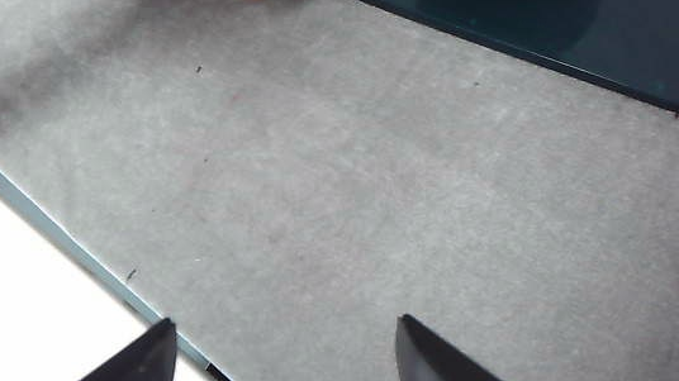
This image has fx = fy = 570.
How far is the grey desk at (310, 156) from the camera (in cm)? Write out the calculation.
Real size ≈ 25.2 cm
Endpoints: (211, 361), (382, 11)
Size in pixels = √((382 - 211)² + (361 - 11)²) = 390 px
Distance from the camera = focal length · real size / size in pixels = 570 · 25.2 / 390 = 36.8 cm
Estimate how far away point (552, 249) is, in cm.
29.4
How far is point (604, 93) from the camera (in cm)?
31.4
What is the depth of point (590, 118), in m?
0.312
